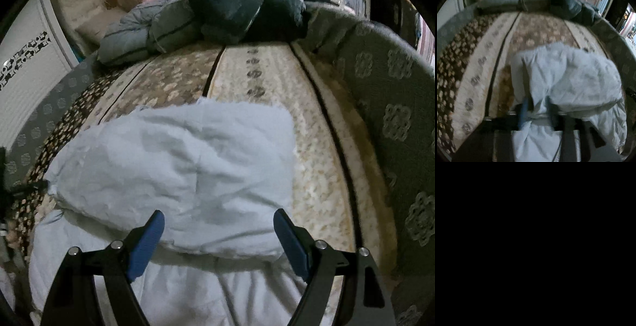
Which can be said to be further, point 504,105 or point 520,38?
point 520,38

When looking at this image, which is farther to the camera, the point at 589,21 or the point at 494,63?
the point at 589,21

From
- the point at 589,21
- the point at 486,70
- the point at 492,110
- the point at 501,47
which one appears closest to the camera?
the point at 492,110

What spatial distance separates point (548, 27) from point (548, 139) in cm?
59.4

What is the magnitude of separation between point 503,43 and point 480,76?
0.204 m

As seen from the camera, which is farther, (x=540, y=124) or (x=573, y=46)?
(x=573, y=46)

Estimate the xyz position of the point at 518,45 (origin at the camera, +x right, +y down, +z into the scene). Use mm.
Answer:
(-86, -169, 356)

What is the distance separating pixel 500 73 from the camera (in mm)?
290

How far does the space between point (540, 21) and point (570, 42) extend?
11.56 inches

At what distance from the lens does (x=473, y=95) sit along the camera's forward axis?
230 millimetres

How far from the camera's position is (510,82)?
277 mm

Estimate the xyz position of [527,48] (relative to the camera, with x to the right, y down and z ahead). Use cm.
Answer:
(-4.1, -15.3, 35.4)

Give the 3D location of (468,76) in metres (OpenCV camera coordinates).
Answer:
(-0.307, -0.020, 0.262)

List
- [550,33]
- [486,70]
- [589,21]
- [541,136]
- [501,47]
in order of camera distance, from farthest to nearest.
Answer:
1. [589,21]
2. [550,33]
3. [501,47]
4. [486,70]
5. [541,136]

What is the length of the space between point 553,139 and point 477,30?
78.8 cm

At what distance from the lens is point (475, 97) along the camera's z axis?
0.227 metres

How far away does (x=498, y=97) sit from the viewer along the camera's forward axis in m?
0.247

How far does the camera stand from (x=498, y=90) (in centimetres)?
25.8

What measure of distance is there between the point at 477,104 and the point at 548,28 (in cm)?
56.6

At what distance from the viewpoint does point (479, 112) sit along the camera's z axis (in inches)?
8.12

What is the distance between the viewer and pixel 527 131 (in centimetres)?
16.6

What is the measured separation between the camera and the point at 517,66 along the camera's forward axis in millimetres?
228

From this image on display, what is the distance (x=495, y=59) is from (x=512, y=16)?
53.2 cm
